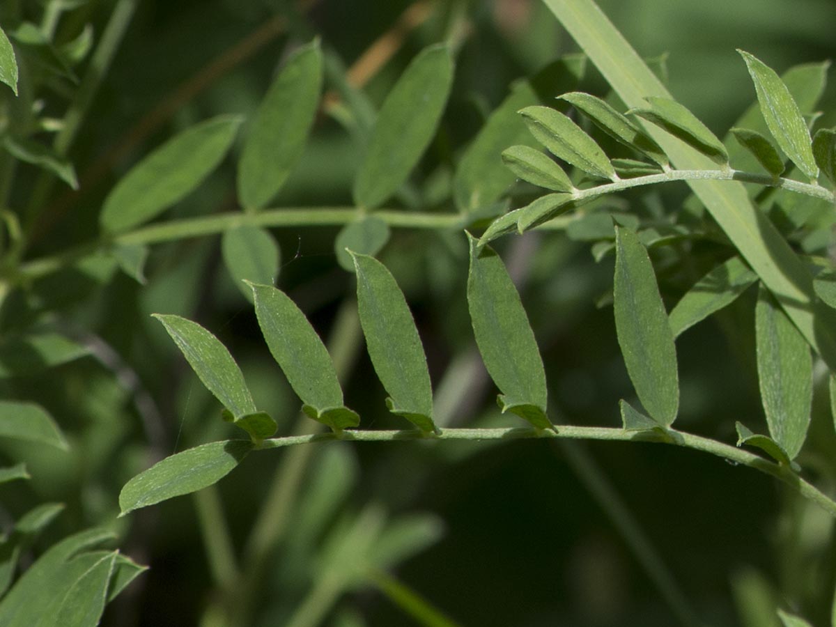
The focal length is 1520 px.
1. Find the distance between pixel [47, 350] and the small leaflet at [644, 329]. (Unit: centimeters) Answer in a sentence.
The direct distance between pixel [47, 350] and the small leaflet at [644, 329] works out to 4.9cm.
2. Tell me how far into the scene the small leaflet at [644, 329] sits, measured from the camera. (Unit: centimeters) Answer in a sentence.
In camera coordinates, the small leaflet at [644, 329] has a depth of 10.5cm.
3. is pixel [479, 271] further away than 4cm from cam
yes
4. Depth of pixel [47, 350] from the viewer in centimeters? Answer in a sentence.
The camera's distance to pixel [47, 350] comes out to 12.3cm.
